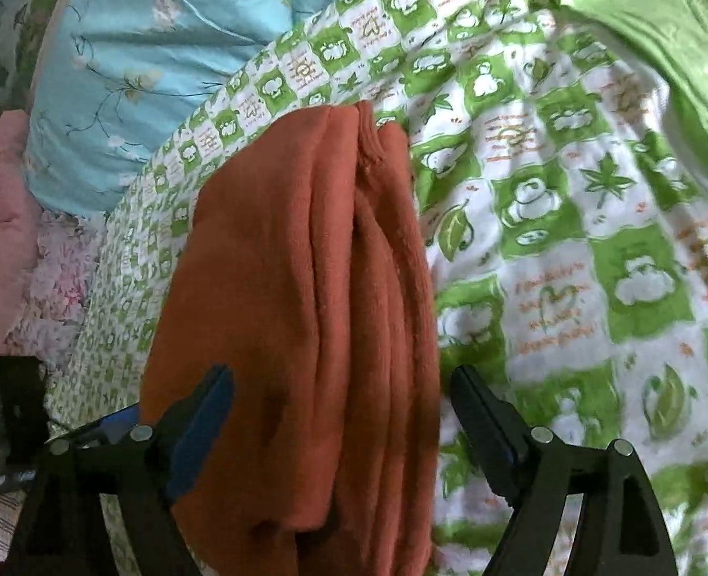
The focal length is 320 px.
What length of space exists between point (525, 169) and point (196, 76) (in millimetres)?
399

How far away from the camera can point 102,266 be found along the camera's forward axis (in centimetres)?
53.9

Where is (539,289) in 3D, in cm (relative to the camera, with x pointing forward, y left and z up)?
(10.9, -7.1, -0.1)

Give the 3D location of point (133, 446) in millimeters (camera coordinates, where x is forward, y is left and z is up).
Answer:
(62, 57, -42)

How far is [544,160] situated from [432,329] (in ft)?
0.321

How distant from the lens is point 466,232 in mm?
137

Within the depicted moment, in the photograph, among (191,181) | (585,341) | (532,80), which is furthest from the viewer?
(191,181)

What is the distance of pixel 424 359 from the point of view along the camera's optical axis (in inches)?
4.44

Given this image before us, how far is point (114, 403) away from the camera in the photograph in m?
0.317

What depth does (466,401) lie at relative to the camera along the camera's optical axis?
96 mm

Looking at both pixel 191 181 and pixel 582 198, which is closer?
pixel 582 198

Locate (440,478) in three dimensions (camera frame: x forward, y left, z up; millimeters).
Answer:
(102, -33, -71)

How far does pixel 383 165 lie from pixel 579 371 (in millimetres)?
124

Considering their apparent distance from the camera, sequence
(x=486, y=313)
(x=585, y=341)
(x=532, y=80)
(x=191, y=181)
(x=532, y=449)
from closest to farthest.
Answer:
(x=532, y=449)
(x=585, y=341)
(x=486, y=313)
(x=532, y=80)
(x=191, y=181)

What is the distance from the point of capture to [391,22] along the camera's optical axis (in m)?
0.203

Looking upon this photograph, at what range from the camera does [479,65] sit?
0.513 ft

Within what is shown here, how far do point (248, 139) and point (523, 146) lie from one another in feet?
0.957

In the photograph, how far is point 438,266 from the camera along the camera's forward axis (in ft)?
0.460

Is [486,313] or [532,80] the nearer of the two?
[486,313]

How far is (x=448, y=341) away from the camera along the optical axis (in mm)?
124

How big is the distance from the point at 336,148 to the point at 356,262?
0.061m

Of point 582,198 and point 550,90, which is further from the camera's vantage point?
point 550,90

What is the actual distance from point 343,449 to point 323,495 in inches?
0.74
